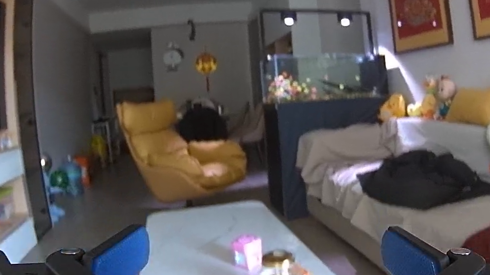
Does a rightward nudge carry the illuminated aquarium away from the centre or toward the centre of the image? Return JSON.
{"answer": "away from the centre"}
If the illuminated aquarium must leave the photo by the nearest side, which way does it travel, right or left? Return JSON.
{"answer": "right"}
